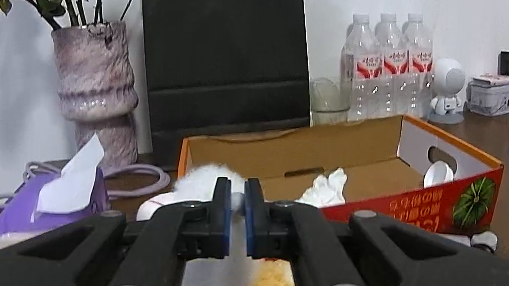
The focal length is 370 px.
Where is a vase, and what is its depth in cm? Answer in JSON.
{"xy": [97, 94], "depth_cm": 53.9}
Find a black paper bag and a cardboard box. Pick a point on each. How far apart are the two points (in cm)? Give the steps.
Black paper bag: pixel (225, 42), depth ≈ 56.8 cm
Cardboard box: pixel (386, 157), depth ≈ 53.4 cm
Difference in the image plane ≈ 30.2 cm
Depth difference = 56.8 - 53.4 = 3.4 cm
Total distance = sqrt(difference in the image plane^2 + depth difference^2) = sqrt(30.2^2 + 3.4^2) = 30.4 cm
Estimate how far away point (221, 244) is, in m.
0.094
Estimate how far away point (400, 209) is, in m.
0.297
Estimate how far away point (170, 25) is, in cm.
55.3
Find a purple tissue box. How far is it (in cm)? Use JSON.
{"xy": [17, 222], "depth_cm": 28.6}
